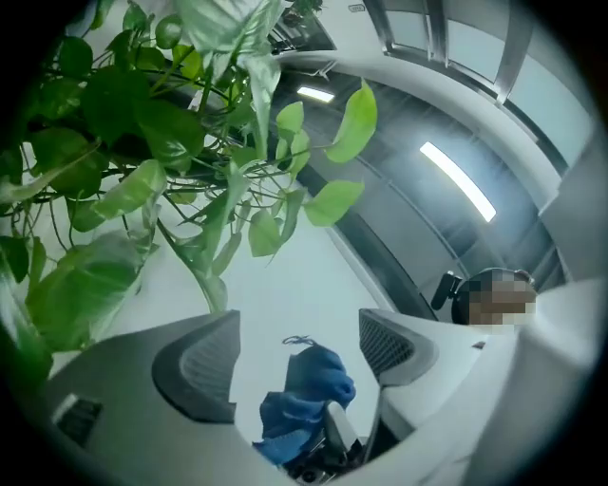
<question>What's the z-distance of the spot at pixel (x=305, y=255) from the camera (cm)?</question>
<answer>Estimated at 96.7 cm.</answer>
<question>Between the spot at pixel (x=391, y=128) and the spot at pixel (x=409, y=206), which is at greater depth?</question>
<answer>The spot at pixel (x=391, y=128) is more distant.</answer>
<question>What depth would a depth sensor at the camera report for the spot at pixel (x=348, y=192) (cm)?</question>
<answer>About 23.8 cm from the camera.</answer>
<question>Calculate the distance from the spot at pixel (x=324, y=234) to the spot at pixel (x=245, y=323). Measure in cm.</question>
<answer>About 123.4 cm.</answer>
